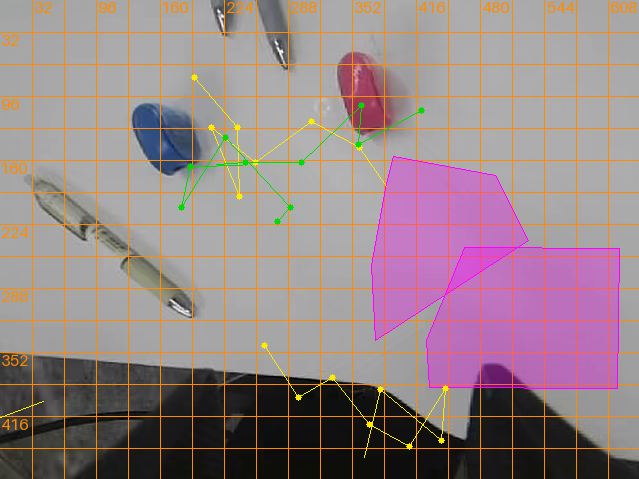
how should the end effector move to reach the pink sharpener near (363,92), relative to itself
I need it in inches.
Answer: right: 0.6, up: 0.8 and forward: 8.4
